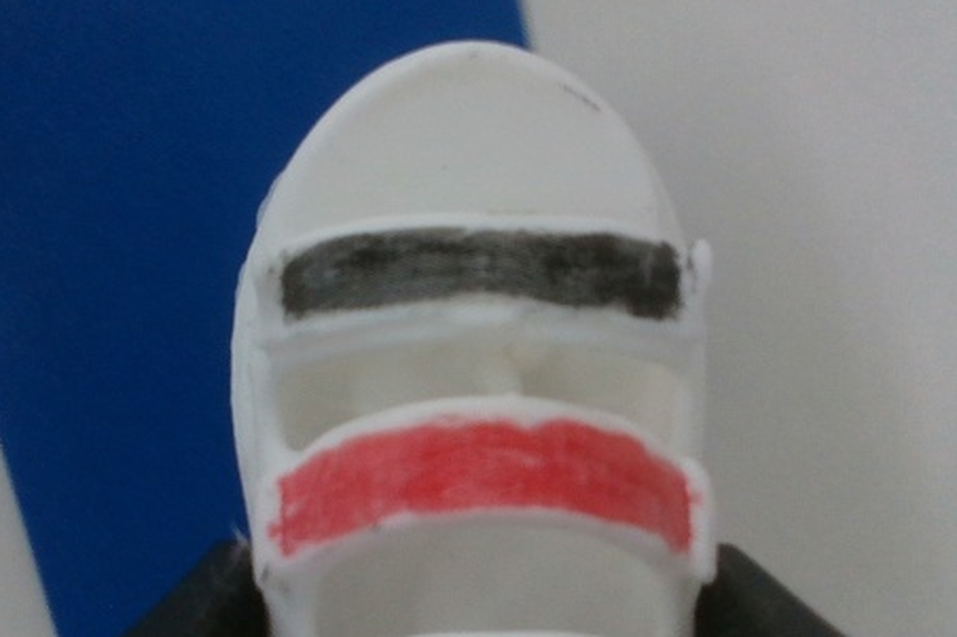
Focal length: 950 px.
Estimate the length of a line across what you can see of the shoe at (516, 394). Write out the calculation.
True size ~ 8.3 cm
Opposite edges: (234, 412), (703, 383)
Size in the image = sqrt((703 - 234)**2 + (412 - 383)**2) = 470 px
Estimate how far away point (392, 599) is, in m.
0.086
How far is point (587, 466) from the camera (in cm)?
8.8
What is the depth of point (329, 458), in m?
0.089
